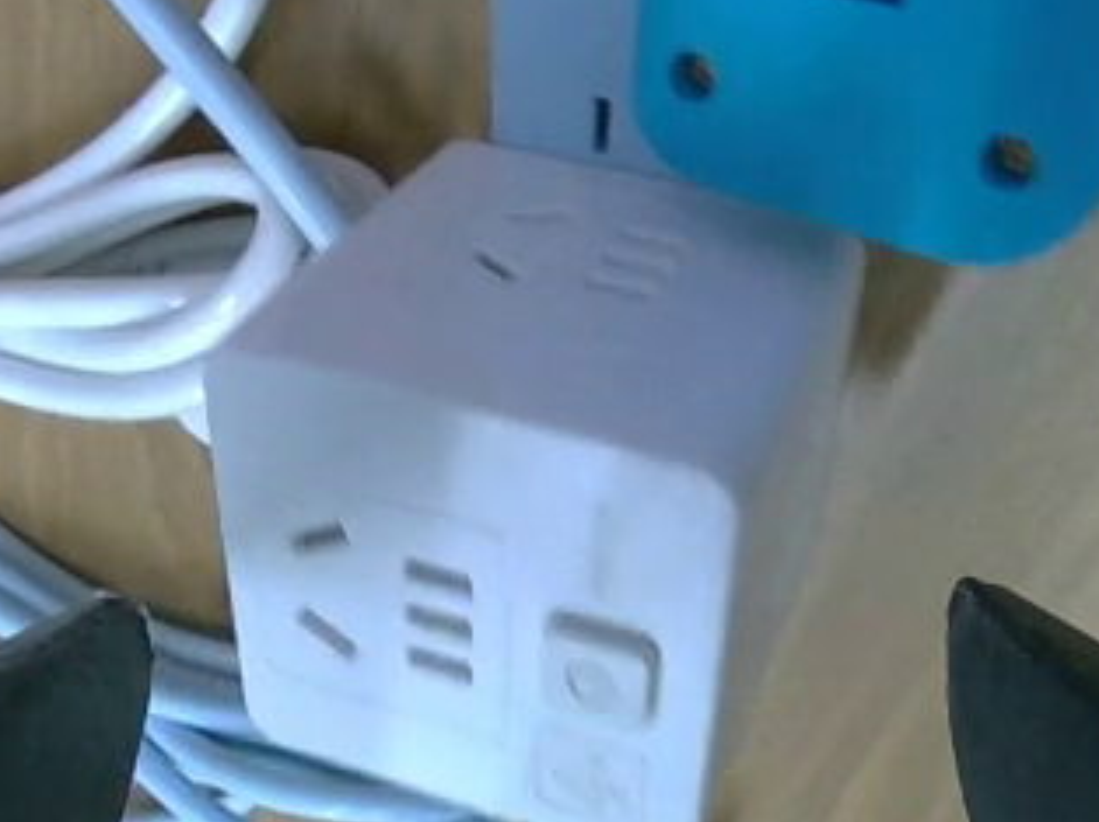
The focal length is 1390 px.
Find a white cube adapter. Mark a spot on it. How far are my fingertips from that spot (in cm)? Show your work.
Where the fingertips would meet: pixel (542, 623), depth ≈ 14.9 cm
White cube adapter: pixel (526, 424), depth ≈ 13.4 cm
Forward = object depth - fingertip depth = 13.4 - 14.9 = -1.5 cm
Right of the fingertips ≈ -0.1 cm
Down from the fingertips ≈ -2.1 cm
Straight-line distance = sqrt(forward^2 + right^2 + down^2) = sqrt((-1.5)^2 + (-0.1)^2 + (-2.1)^2) = 2.6 cm
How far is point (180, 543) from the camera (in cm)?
29.6
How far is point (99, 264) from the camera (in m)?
0.23
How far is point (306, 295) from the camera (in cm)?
15.1
